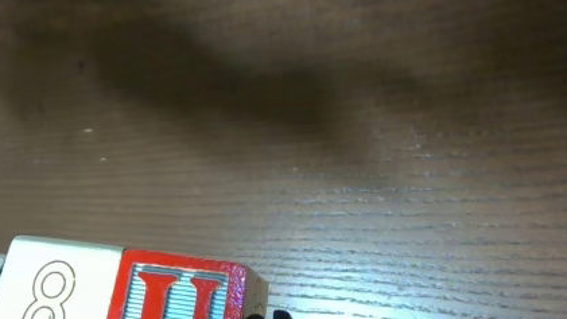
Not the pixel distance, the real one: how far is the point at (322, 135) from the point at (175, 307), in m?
That's roughly 0.107 meters.

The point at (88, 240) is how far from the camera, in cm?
Roughly 23.1 centimeters.

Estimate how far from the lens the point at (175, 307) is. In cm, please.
Roughly 9.3 centimeters from the viewpoint.

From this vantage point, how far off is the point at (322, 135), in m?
Estimated at 0.183 meters.

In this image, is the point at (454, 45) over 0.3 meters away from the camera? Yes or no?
no

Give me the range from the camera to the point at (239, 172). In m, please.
0.197 meters from the camera.

